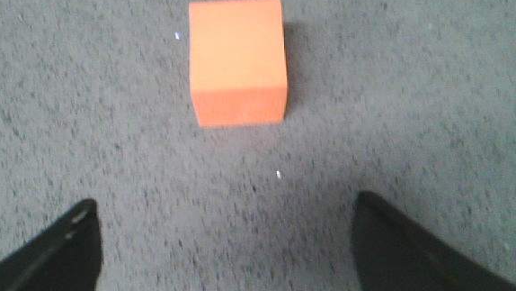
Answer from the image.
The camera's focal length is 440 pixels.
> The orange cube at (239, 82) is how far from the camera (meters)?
Depth: 0.266 m.
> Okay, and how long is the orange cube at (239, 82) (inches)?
Somewhere around 3.4 in.
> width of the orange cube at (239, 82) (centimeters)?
5.8 cm or so.
